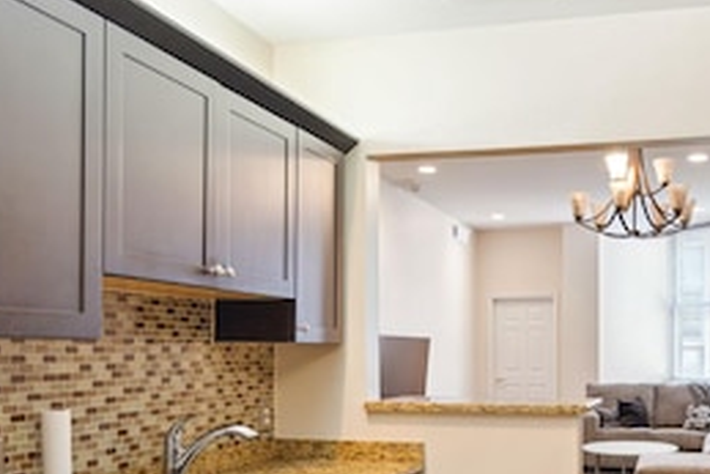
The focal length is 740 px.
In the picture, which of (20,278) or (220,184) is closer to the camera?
(20,278)

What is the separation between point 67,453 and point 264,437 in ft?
3.45

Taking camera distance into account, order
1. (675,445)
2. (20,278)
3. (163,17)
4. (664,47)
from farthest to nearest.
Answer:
1. (675,445)
2. (664,47)
3. (163,17)
4. (20,278)

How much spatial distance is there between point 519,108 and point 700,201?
180 inches

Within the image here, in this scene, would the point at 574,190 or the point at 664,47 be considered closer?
the point at 664,47

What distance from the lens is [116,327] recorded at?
8.14 ft

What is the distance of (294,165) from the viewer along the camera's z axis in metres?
2.83

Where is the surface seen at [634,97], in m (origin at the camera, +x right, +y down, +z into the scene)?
(1.05, -0.52, 2.74)

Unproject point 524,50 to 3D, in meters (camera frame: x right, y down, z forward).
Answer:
(0.67, -0.71, 2.94)

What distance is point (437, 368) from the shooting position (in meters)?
7.43

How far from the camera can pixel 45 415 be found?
212 cm

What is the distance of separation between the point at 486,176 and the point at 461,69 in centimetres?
327

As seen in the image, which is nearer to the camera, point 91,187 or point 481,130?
point 91,187

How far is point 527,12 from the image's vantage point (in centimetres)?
286

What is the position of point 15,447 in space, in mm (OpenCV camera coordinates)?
(-837, 555, 2087)

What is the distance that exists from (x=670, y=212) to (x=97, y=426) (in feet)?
11.6

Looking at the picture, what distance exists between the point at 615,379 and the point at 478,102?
5.82m

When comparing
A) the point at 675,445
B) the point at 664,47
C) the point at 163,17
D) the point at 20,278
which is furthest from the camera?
the point at 675,445

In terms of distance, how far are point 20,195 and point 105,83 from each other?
0.39 m

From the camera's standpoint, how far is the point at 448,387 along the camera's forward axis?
7.68m

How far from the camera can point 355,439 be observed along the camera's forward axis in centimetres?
300

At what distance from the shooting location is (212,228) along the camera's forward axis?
2.36 metres

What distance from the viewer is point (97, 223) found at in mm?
1960
